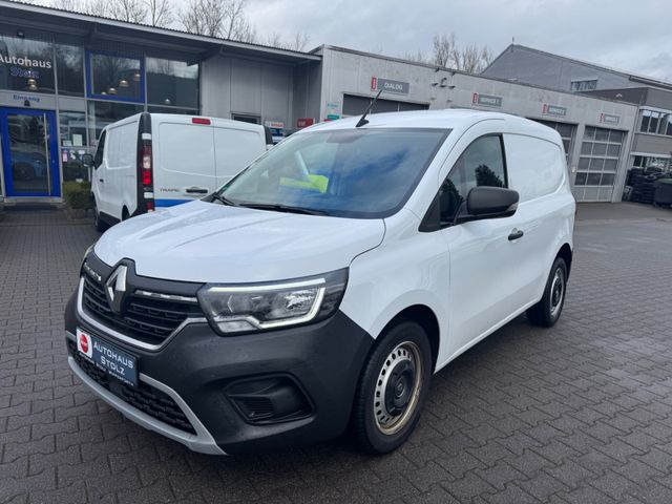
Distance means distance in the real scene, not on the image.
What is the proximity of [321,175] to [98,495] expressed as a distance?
2210 mm

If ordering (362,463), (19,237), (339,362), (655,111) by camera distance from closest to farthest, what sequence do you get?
(339,362) → (362,463) → (19,237) → (655,111)

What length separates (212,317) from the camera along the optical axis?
2.20 meters

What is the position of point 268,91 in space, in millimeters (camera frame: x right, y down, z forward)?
(-2154, -5094, 16141)

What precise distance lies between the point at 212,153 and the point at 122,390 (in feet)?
17.8

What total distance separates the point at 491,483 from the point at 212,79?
14767 millimetres

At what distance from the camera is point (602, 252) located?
1111cm

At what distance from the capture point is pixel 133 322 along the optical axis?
238 cm

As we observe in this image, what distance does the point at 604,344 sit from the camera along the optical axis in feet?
16.1

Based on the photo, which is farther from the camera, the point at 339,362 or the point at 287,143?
the point at 287,143

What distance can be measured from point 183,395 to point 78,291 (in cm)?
114

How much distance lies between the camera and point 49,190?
14219 millimetres

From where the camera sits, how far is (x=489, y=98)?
19344 millimetres

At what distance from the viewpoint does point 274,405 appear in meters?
2.25

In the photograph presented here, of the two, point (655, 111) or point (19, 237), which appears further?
point (655, 111)

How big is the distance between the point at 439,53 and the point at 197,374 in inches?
1958

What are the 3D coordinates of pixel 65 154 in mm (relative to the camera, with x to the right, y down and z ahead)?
(-7564, -2717, 14195)

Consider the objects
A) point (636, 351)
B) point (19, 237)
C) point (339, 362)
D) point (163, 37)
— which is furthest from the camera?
point (163, 37)

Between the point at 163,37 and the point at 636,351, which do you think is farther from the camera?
the point at 163,37

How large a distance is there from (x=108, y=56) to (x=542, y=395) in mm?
14619

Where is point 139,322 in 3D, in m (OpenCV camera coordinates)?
(-0.91, 0.33, 2.35)

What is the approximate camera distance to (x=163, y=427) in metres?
2.35

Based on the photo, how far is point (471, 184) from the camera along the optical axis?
135 inches
